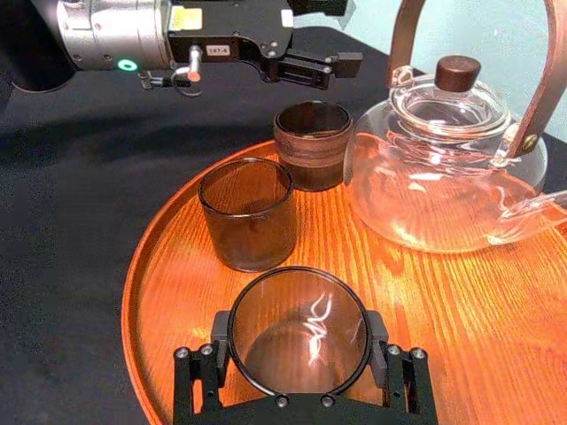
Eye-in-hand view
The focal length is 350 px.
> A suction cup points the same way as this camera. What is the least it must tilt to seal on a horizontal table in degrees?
48
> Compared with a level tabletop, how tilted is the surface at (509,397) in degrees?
1
